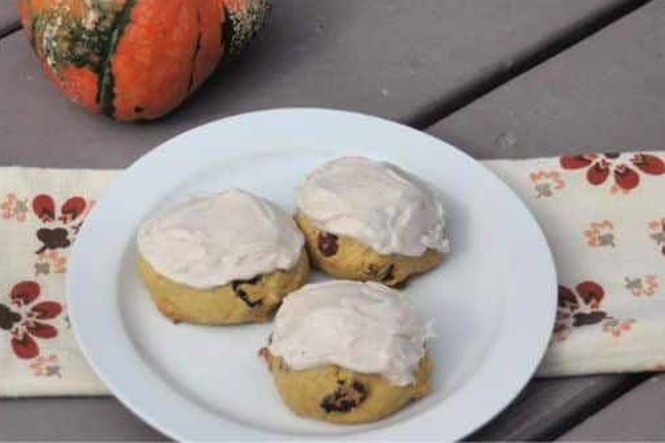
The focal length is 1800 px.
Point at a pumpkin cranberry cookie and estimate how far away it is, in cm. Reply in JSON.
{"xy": [221, 259], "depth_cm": 75.9}
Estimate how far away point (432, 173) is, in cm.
82.9
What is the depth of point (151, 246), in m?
0.771
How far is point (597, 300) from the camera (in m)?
0.792
